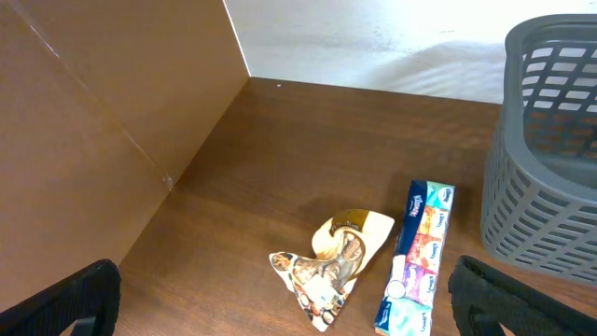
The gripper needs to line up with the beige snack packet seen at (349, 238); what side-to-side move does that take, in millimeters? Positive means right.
86
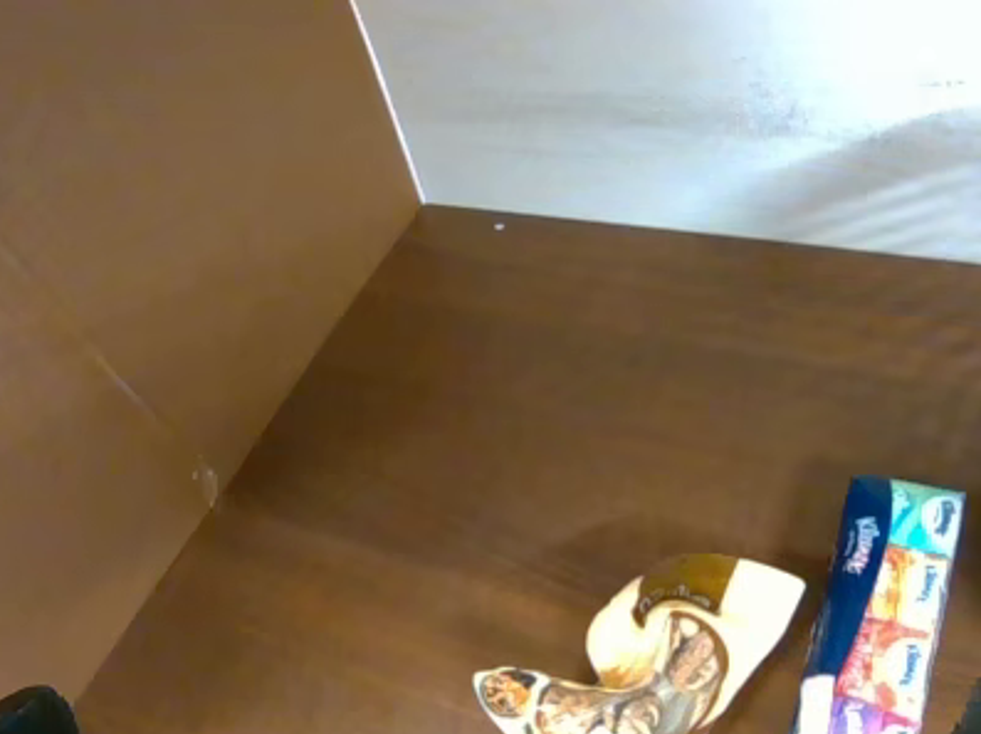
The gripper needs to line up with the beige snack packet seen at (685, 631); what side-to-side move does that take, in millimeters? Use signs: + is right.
86
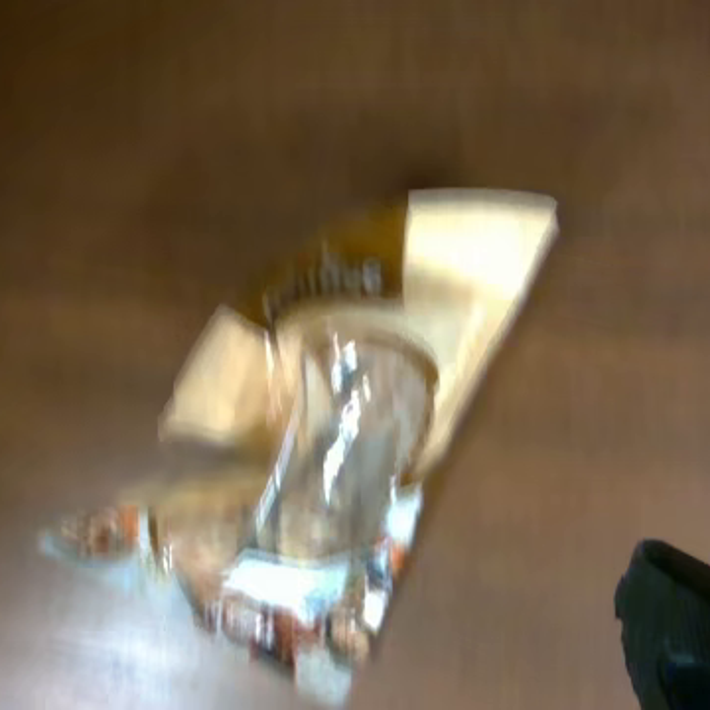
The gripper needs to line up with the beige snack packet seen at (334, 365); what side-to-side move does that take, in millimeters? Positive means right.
13
